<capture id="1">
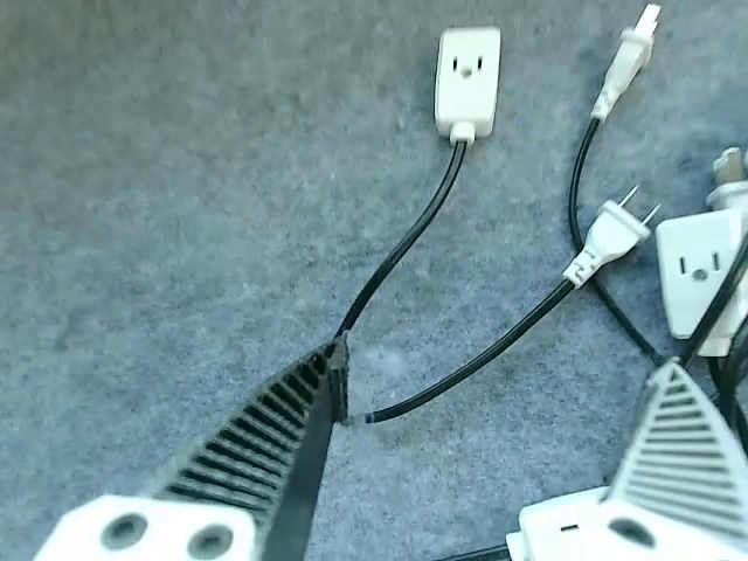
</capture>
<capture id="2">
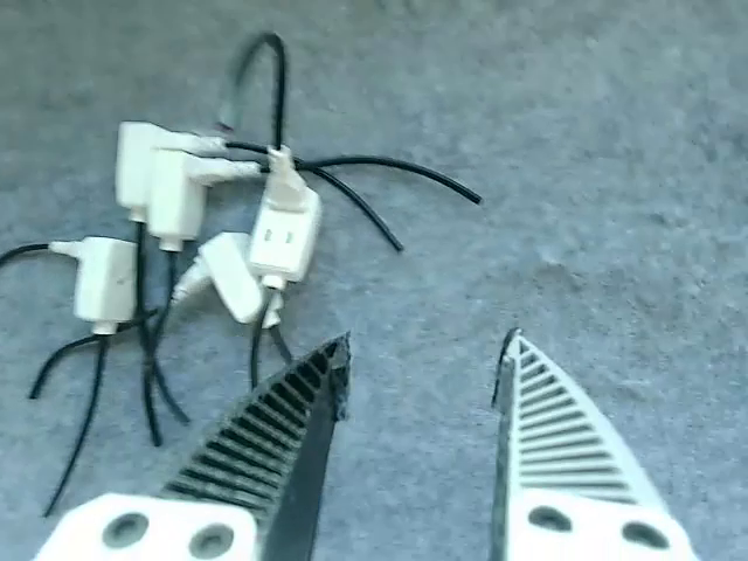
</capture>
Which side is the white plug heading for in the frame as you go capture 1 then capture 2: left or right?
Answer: left
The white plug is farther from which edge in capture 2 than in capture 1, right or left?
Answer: right
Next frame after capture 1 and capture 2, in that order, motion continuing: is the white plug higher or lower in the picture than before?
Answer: lower
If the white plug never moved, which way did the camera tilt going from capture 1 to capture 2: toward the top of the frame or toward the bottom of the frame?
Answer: toward the top of the frame
